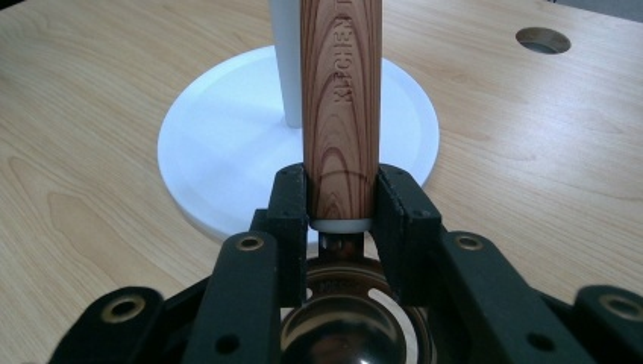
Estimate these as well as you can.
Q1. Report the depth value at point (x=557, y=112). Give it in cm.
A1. Estimated at 26 cm.

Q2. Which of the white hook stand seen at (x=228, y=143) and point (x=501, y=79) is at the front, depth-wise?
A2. The white hook stand seen at (x=228, y=143), it seems.

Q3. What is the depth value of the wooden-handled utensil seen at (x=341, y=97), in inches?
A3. I'd say 4 in.

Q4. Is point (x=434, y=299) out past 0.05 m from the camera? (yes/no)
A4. Yes.

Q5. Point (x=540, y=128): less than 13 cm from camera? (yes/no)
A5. No.

